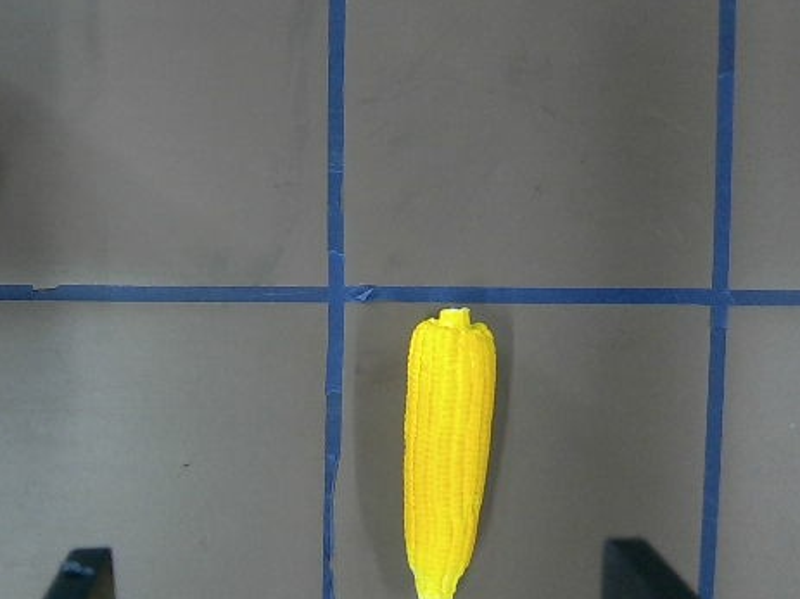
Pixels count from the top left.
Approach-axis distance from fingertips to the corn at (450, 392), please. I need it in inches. For the fingertips to be even with the corn, the arm must advance 11.6 in.
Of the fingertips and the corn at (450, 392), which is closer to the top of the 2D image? The corn at (450, 392) is nearer the top of the 2D image than the fingertips.
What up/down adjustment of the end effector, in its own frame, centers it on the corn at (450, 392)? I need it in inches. For the arm to point straight at the corn at (450, 392), its up/down shift in the gripper frame is 1.6 in down.
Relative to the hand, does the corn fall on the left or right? Relative to my fingers, the corn is on my right.
